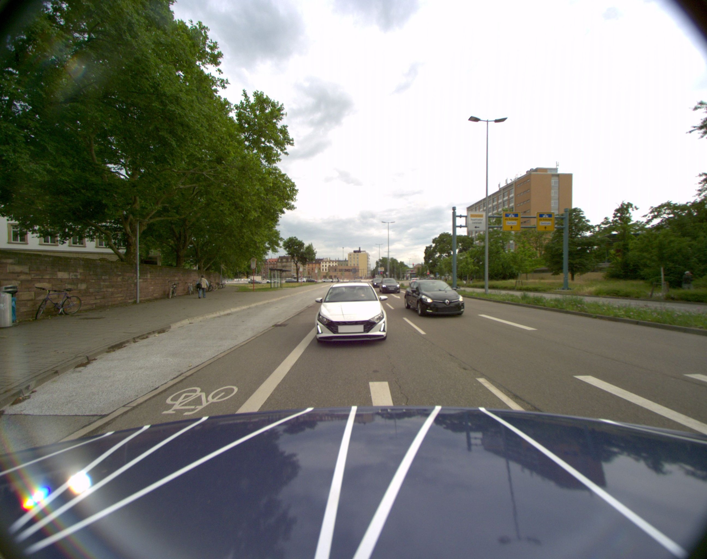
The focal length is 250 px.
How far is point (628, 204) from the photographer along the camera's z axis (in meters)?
33.8

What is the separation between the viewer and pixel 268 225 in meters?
21.4

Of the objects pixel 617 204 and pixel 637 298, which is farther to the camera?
pixel 617 204

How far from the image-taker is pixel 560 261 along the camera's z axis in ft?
119

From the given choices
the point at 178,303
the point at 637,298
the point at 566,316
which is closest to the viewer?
the point at 566,316

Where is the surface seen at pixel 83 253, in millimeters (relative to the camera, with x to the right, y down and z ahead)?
(-43654, -4583, 40005)

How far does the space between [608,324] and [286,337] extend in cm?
994

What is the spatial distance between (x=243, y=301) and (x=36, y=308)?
875 cm

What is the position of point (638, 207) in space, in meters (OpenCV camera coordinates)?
(37.78, -9.90, 33.06)

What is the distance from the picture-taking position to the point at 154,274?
15.6 metres

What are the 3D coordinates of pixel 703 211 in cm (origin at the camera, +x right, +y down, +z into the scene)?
(3787, -771, 2697)

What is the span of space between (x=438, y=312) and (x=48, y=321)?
543 inches

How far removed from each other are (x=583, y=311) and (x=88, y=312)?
64.1 ft

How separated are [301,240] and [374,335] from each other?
54565 mm

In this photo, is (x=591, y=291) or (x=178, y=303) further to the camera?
(x=591, y=291)

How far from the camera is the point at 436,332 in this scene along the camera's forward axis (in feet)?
24.6

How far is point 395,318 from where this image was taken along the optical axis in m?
10.5

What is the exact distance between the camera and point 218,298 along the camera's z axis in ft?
61.0

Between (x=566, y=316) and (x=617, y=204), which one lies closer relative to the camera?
(x=566, y=316)

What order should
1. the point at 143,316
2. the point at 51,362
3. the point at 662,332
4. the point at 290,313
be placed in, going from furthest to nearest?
the point at 290,313 → the point at 143,316 → the point at 662,332 → the point at 51,362

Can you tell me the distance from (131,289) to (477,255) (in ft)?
179

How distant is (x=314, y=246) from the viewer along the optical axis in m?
60.4

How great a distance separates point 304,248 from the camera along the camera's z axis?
59.0m
